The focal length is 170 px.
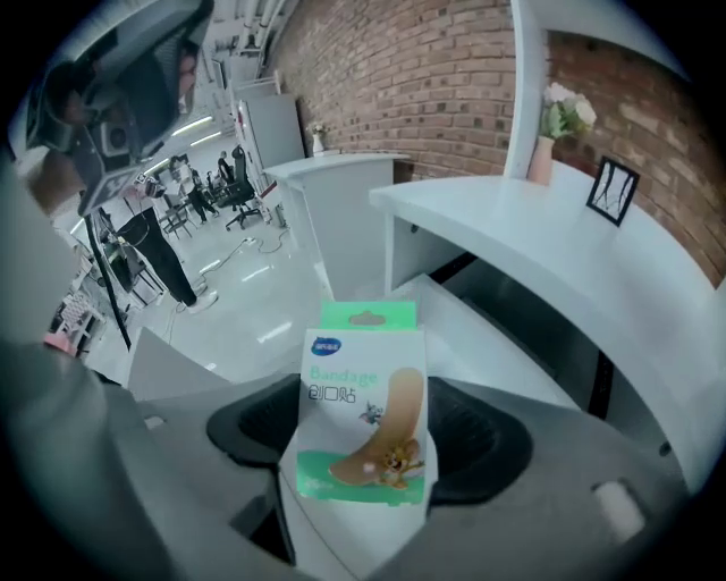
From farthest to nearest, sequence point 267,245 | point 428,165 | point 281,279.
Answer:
1. point 267,245
2. point 281,279
3. point 428,165

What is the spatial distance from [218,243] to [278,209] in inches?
37.89

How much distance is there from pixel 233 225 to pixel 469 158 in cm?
304.9

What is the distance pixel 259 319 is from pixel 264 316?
4.4 centimetres

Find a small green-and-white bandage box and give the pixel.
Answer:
(363, 414)

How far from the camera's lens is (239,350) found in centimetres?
87.2

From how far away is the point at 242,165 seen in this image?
1.884 meters

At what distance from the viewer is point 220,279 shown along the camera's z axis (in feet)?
4.396

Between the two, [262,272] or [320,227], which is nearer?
[320,227]

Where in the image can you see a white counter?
(545, 244)

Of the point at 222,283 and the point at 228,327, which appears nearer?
the point at 228,327

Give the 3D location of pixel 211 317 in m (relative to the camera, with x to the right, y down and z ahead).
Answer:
(-1.122, 0.192, 1.051)

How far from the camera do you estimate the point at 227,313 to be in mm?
1068

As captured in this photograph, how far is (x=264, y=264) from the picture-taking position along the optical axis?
1.446 meters

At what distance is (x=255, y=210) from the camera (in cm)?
239.2

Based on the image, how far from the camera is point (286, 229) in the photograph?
1916 millimetres

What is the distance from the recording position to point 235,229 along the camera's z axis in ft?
6.934

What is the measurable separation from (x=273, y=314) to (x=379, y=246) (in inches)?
31.36

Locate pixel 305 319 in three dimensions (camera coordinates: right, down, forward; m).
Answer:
(-0.337, 0.170, 1.013)
